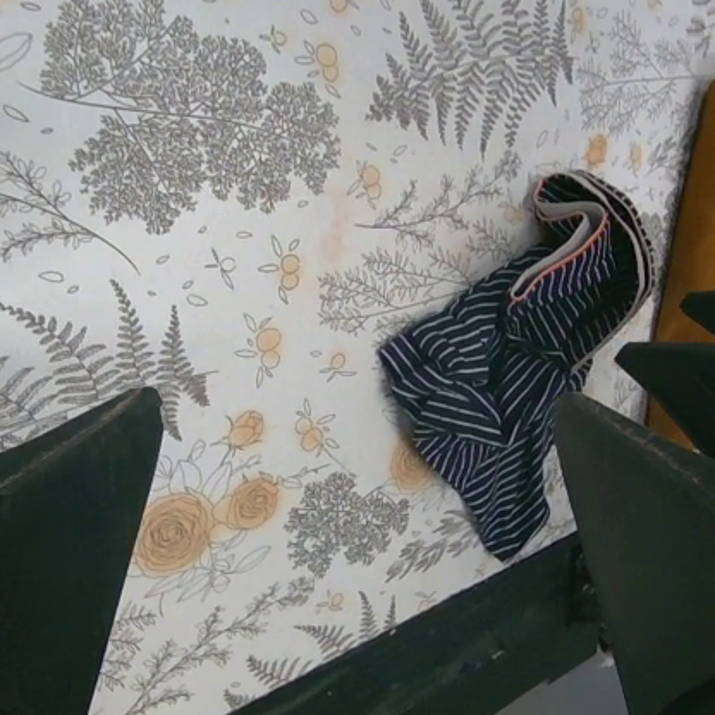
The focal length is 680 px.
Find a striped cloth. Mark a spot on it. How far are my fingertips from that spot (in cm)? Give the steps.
Where the fingertips would meet: pixel (356, 406), depth ≈ 14.9 cm
Striped cloth: pixel (476, 373), depth ≈ 36.1 cm
Ahead = object depth − fingertip depth = 36.1 − 14.9 = 21.2 cm
Right of the fingertips ≈ 6.2 cm
Down from the fingertips ≈ 0.8 cm
Total distance = √(ahead² + right² + down²) = √(21.2² + 6.2² + 0.8²) = 22.1 cm
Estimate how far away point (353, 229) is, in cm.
33.3
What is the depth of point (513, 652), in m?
0.496
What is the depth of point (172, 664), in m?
0.321
